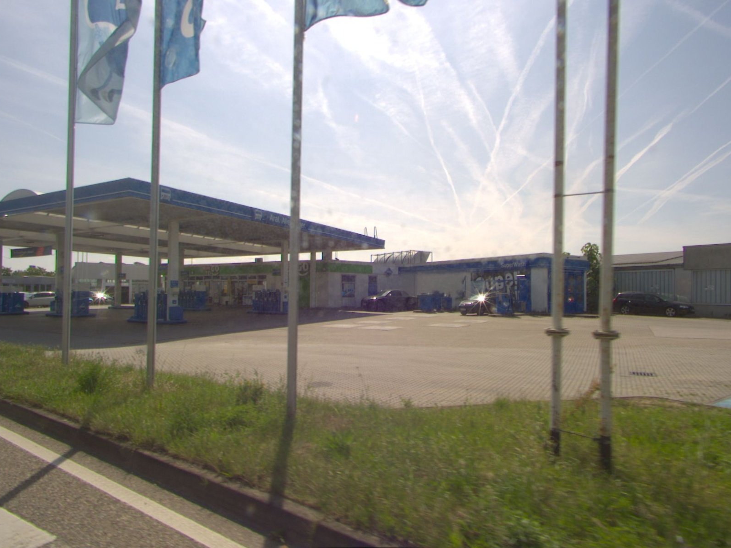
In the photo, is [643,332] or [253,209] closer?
[643,332]

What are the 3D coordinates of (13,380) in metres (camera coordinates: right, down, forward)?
(-4.59, 1.33, 5.83)

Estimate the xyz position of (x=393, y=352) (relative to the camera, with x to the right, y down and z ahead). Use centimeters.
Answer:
(78, 212, 1250)

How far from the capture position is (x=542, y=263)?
29.4 meters

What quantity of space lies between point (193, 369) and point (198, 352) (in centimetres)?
291

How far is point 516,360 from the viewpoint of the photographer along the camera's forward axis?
11636 millimetres

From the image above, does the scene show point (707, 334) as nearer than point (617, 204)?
No

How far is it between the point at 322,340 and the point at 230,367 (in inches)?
224

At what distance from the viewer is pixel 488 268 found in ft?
108

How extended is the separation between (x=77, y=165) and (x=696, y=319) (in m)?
31.7

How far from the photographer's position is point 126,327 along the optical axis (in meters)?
20.1

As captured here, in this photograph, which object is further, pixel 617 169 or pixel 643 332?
pixel 643 332

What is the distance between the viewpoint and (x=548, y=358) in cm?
1212

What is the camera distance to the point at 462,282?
3517 cm

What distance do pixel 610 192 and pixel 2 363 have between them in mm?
8765

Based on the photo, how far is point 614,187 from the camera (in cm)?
332

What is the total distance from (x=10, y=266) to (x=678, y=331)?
41.4 meters

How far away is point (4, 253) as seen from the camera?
3216cm

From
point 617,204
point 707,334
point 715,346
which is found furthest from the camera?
point 707,334

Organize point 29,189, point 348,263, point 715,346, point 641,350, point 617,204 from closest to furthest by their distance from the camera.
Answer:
point 617,204 < point 641,350 < point 715,346 < point 29,189 < point 348,263

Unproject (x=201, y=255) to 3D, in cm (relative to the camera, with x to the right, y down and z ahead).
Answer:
(-1575, -169, 4318)

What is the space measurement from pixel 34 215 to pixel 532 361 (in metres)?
25.6

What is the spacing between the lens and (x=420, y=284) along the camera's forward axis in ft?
129
